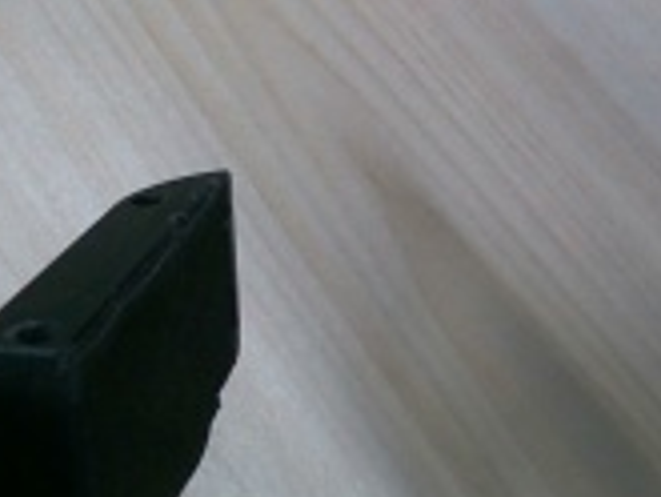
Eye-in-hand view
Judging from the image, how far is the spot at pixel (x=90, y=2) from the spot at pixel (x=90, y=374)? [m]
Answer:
approximately 0.111 m
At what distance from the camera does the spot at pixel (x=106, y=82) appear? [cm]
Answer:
approximately 15.9 cm
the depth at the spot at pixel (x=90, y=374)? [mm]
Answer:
approximately 69 mm
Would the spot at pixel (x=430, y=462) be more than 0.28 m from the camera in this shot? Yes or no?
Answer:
no
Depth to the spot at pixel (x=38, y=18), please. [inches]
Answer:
approximately 6.5 in
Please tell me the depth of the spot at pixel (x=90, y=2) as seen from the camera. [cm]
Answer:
approximately 16.2 cm
